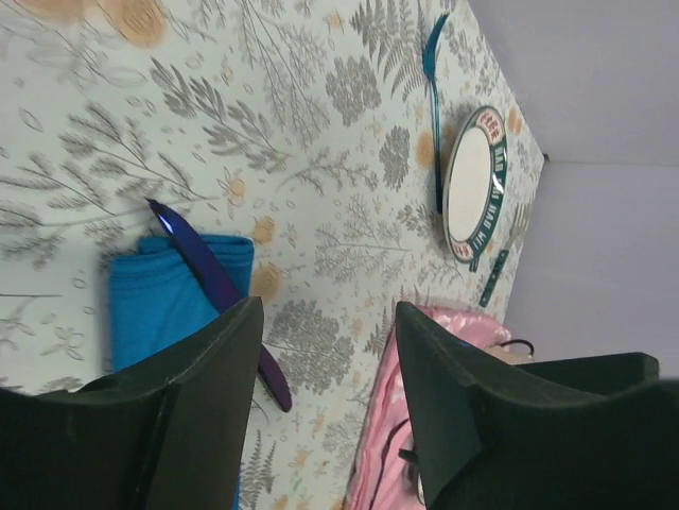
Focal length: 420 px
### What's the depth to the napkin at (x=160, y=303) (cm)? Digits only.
22.3

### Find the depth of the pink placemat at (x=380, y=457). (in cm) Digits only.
49.8

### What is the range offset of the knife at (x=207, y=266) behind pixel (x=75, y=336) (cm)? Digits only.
3.6

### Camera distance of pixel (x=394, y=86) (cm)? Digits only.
38.2

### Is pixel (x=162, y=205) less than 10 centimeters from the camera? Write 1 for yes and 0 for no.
0

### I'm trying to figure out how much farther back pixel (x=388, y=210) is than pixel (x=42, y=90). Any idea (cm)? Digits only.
23.9

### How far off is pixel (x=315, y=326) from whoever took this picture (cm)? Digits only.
35.9

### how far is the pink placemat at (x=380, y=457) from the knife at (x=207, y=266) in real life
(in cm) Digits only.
37.0

